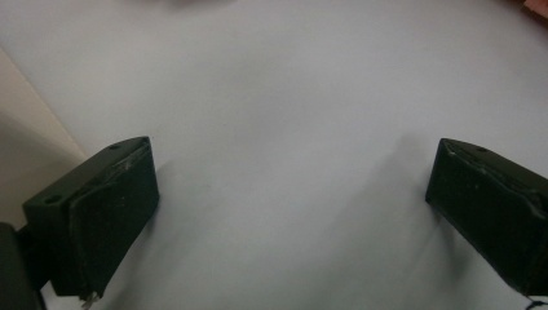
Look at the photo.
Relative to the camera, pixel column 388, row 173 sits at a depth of 10cm.
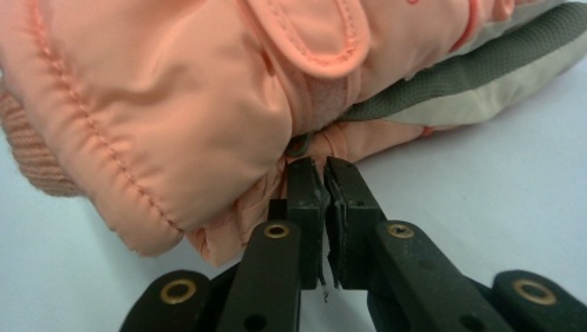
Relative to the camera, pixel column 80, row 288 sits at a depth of 12cm.
